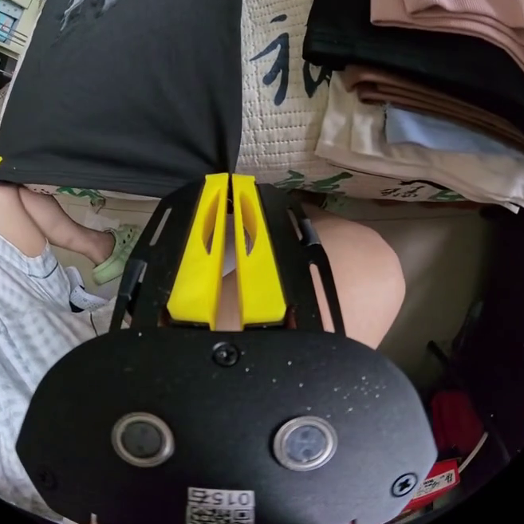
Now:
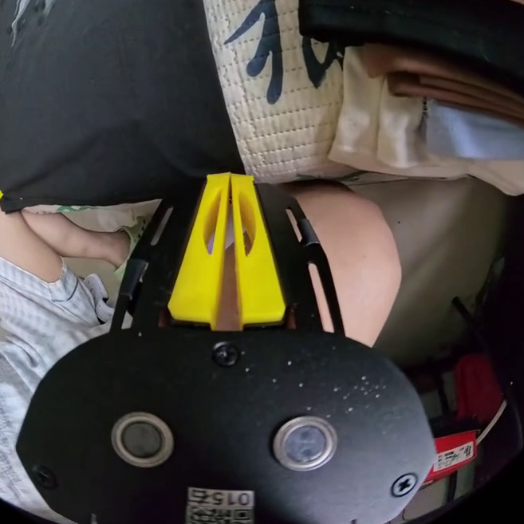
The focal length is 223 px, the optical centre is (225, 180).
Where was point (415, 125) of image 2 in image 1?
[379, 127]
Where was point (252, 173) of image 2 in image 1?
[253, 163]
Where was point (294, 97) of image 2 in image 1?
[293, 102]
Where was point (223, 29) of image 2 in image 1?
[250, 51]
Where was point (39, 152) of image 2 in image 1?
[69, 120]
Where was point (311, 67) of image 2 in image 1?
[307, 83]
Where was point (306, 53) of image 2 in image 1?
[305, 73]
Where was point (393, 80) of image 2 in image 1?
[360, 89]
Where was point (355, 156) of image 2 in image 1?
[334, 150]
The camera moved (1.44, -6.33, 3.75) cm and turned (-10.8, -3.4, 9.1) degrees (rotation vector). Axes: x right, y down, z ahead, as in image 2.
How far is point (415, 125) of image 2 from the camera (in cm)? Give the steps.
Match in image 1: (379, 127)
Lens distortion: too large to triangulate
Depth ≈ 10.3 cm
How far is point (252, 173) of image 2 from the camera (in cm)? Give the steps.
Match in image 1: (253, 163)
Lens distortion: small
With the camera's turn undone = (253, 163) rotated by (10.8, 3.4, -9.1) degrees = (261, 114)
Disparity in y = 114 - 173 = -59 px
Pixels from centre = 114 - 180 = -66 px
Depth = (focal length * move down - pixels from centre * move ahead) / disparity = (223 * (-6.33) - (-66) * 3.75) / (-59) = (-1411.59 - (-247.5)) / (-59) = -1164.09 / (-59) = 19.7 cm
